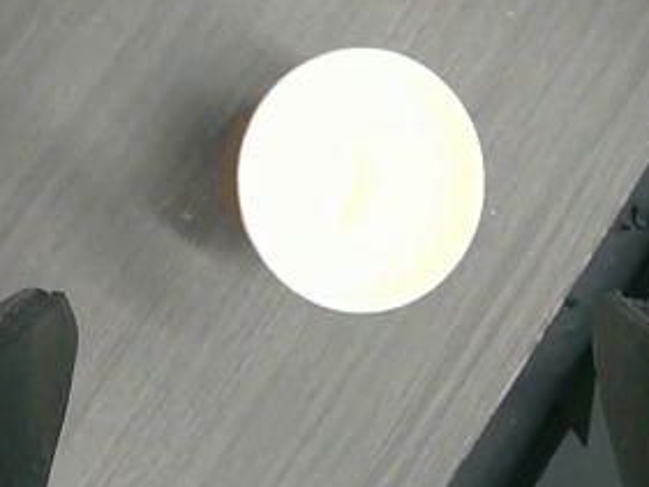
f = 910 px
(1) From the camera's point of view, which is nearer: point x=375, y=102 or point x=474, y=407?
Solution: point x=375, y=102
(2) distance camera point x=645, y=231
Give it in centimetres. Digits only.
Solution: 47
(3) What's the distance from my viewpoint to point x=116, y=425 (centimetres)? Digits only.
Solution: 37
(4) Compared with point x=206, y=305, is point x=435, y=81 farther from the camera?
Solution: no
